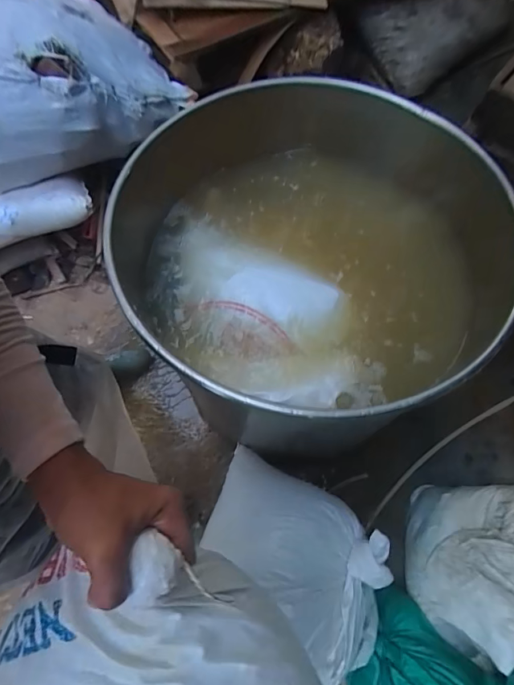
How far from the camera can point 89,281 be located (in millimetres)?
1547

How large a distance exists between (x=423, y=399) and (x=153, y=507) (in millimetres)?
443

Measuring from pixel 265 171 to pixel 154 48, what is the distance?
0.794 m

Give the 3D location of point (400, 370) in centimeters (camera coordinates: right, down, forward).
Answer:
(29.9, 5.8, 80.2)

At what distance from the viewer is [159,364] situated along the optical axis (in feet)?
4.668

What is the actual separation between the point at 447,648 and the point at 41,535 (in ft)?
3.353

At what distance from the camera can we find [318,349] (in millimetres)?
844

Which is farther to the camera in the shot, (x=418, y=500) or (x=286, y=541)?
(x=418, y=500)

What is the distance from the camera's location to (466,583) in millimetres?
979

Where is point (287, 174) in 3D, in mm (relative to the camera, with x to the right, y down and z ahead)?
(83, -447, 1036)

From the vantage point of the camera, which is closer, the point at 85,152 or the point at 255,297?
the point at 255,297

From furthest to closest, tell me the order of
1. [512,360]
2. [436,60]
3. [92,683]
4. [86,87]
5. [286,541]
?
[436,60] > [512,360] > [86,87] > [286,541] > [92,683]

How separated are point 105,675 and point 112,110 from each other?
1409mm

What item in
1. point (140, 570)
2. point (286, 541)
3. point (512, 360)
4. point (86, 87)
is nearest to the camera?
point (140, 570)

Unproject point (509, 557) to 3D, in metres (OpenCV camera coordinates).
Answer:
(0.638, 0.542, 0.962)

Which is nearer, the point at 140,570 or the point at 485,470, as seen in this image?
the point at 140,570

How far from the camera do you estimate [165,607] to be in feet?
1.047

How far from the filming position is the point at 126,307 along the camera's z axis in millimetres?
679

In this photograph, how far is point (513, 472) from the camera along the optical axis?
1192mm

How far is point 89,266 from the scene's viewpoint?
155.7 cm

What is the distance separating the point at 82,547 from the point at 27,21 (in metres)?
1.429

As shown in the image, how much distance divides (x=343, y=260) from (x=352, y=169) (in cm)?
28.3

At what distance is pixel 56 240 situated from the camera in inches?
61.06
